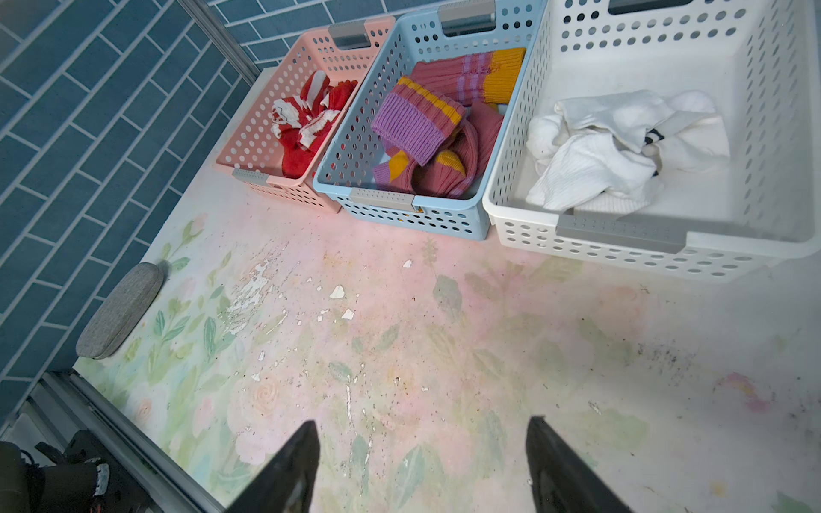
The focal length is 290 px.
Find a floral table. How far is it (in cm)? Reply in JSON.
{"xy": [444, 337], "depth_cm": 30.9}
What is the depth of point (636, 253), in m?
0.244
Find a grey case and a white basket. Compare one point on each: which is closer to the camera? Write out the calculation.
Grey case: pixel (119, 311), depth ≈ 47.6 cm
White basket: pixel (657, 49), depth ≈ 34.7 cm
Depths: 34.7 < 47.6
Answer: white basket
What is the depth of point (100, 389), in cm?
46.3
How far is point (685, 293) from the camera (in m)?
0.255
